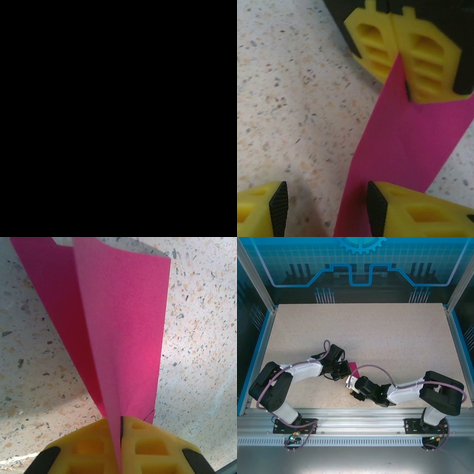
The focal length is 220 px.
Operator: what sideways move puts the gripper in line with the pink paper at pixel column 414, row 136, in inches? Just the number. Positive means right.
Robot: 1.9
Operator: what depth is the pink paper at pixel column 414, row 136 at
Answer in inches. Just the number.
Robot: 4.9
